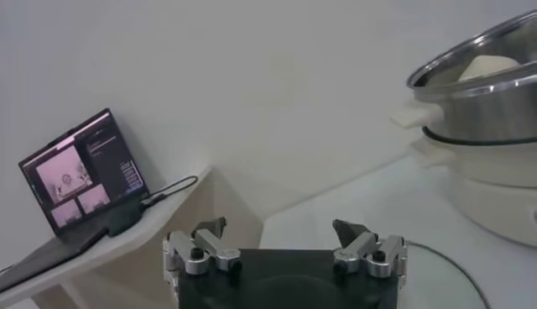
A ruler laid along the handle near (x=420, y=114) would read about 6 centimeters.
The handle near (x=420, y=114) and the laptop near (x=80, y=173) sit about 85 centimeters from each other.
